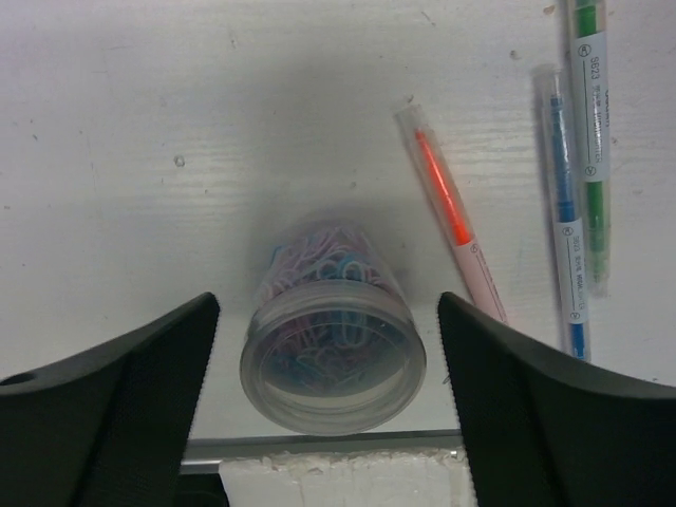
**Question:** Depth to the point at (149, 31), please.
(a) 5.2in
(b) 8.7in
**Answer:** a

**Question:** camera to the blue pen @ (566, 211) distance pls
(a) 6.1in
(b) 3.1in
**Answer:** a

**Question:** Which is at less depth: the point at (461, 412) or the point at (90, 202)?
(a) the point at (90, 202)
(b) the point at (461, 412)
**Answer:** b

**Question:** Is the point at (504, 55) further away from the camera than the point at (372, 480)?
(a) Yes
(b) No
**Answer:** b

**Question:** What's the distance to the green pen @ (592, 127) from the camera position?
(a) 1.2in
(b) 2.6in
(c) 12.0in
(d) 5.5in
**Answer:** d

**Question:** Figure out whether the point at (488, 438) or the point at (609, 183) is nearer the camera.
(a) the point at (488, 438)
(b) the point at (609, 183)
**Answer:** a

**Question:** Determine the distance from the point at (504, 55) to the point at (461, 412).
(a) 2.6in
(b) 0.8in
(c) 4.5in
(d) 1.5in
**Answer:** c

